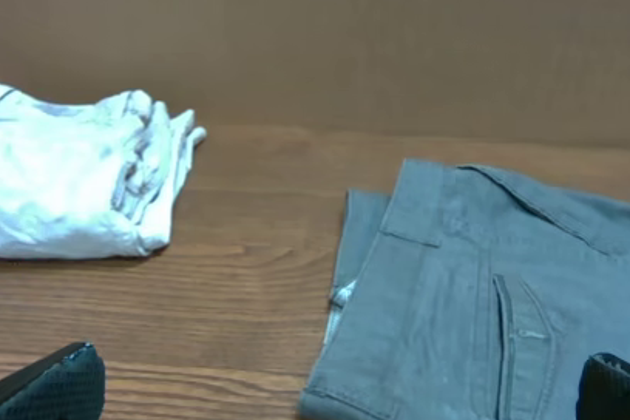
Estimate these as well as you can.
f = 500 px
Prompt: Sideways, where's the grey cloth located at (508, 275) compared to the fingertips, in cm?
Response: 12.1 centimeters to the right

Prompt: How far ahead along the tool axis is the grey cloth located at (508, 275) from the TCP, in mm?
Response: roughly 236 millimeters

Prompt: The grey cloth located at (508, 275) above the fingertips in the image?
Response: yes

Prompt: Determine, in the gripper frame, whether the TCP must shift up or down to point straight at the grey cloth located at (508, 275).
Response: down

